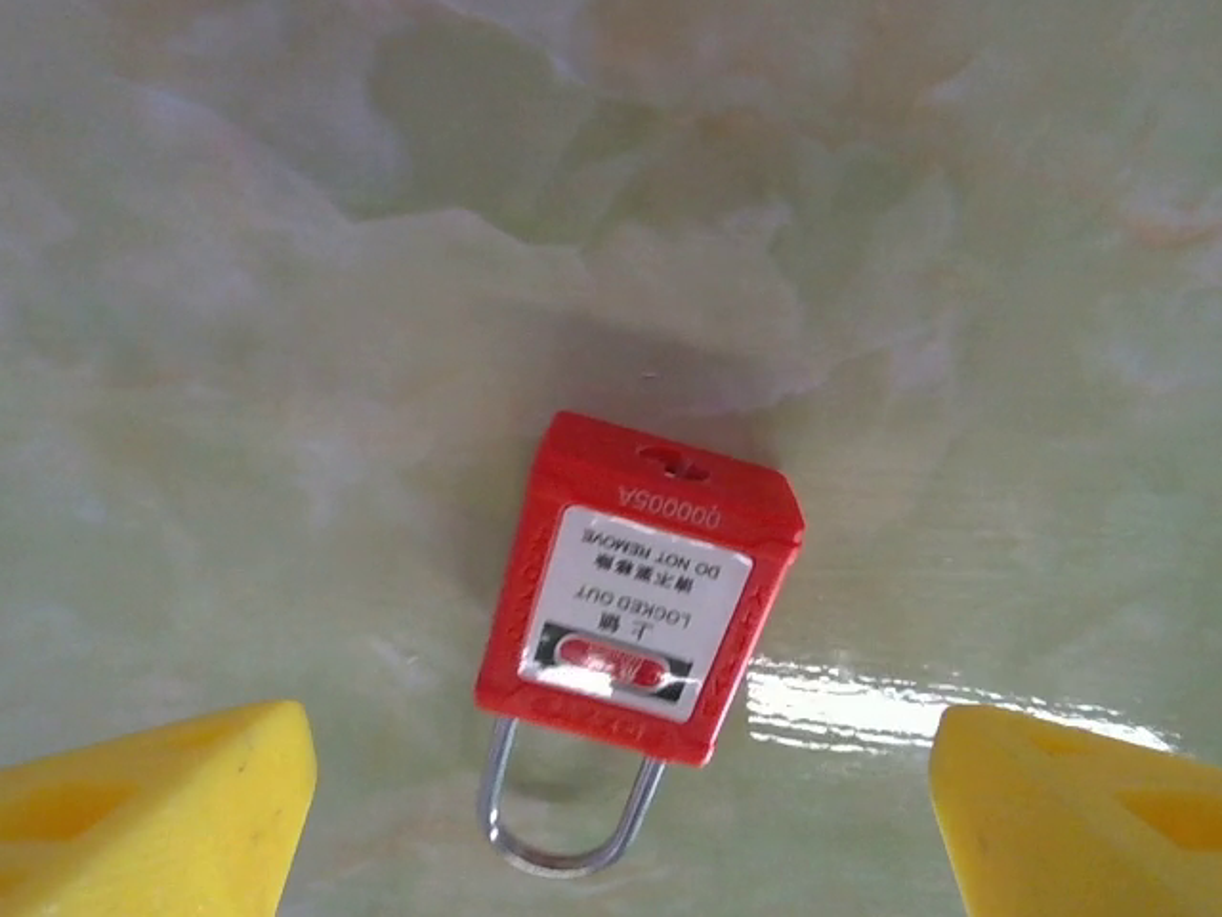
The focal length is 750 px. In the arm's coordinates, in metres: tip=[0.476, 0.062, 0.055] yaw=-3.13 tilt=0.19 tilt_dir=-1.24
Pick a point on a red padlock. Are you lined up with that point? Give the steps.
Red padlock: at (640, 583)
Spot straight below the gripper: (626, 630)
Gap right in the image ≈ 0.002 m
Gap up in the image ≈ 0.008 m
Image right, in the arm's axes = (cos(yaw), sin(yaw)) = (cos(-3.13), sin(-3.13)) = (-1.000, -0.012)
Image up, in the arm's axes = (-sin(yaw), cos(yaw)) = (0.012, -1.000)
Move = gap right × image right + gap up × image up = 0.002 × (-1.000, -0.012) + 0.008 × (0.012, -1.000) = (-0.002, -0.008) m
Target = tip + move = (0.476, 0.062) + (-0.002, -0.008) = (0.474, 0.054) m
Distance to move = √((-0.002)² + (-0.008)²) = 0.008 m
Lined up (within 0.02 m)? 0.008 < 0.02, so yes
